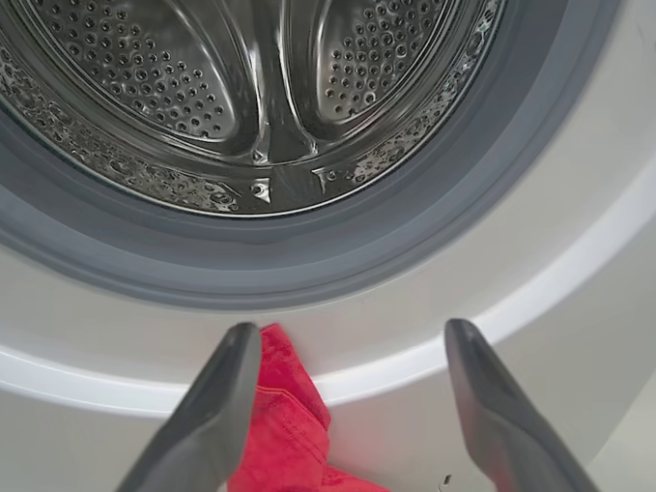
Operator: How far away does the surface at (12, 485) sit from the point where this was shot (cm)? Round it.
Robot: About 28 centimetres from the camera.
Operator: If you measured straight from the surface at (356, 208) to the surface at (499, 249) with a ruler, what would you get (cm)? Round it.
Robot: Around 8 centimetres.
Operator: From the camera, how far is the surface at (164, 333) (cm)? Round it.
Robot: Approximately 25 centimetres.
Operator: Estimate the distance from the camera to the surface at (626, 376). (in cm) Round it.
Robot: Depth: 33 centimetres.
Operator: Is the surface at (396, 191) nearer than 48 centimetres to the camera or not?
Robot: Yep.
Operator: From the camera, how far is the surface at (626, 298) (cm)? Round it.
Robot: Its depth is about 28 centimetres.
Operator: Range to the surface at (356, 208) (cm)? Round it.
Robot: The depth is 23 centimetres.
